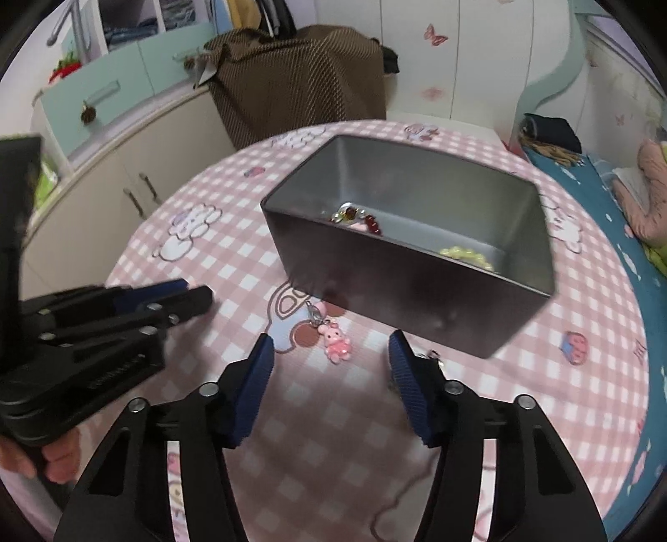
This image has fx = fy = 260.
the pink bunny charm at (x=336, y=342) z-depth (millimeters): 141
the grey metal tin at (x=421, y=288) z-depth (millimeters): 109
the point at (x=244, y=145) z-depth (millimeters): 906
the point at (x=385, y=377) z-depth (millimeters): 131
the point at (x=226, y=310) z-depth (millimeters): 167
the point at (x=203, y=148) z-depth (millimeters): 767
